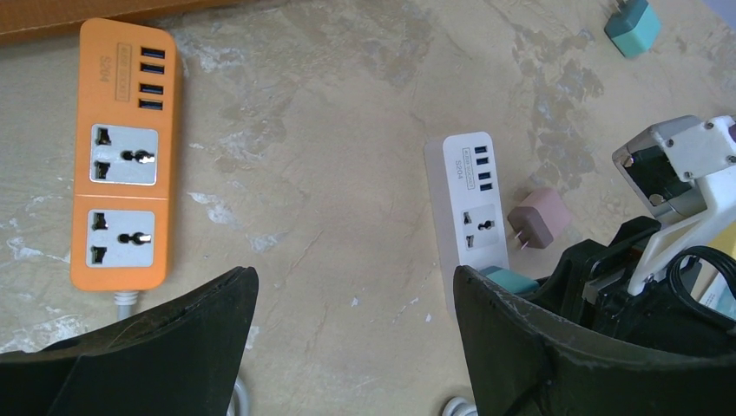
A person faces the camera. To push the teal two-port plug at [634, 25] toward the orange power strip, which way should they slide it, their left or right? right
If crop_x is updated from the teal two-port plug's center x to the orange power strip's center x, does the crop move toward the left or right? left
